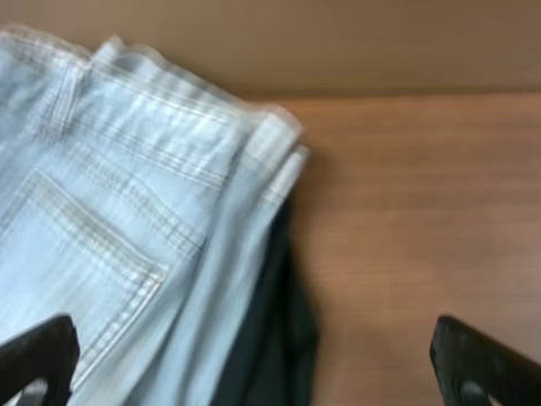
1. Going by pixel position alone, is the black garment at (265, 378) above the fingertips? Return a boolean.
False.
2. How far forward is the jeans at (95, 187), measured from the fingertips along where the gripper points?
14.7 centimeters.
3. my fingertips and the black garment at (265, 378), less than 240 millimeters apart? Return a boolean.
True
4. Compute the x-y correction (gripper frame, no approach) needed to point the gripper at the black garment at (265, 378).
Right 0.6 centimeters, down 12.8 centimeters.
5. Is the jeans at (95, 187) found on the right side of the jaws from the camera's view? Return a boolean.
False
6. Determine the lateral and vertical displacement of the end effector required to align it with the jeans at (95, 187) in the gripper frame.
Left 10.5 centimeters, down 2.3 centimeters.
